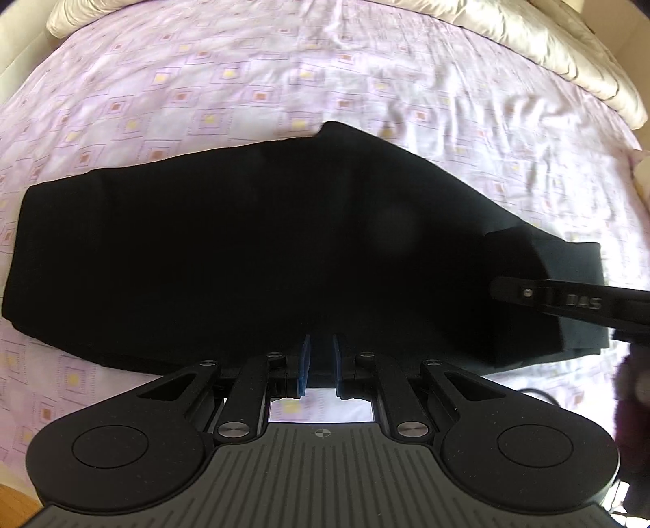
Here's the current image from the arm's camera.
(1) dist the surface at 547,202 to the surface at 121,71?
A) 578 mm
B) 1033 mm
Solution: A)
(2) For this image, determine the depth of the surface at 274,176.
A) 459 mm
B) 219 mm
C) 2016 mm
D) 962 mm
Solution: B)
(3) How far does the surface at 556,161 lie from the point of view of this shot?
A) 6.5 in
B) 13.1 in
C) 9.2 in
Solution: B)
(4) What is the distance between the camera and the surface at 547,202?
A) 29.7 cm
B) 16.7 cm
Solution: A)
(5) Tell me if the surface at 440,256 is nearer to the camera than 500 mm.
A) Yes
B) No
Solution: A)
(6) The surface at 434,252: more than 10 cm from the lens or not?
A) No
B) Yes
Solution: B)
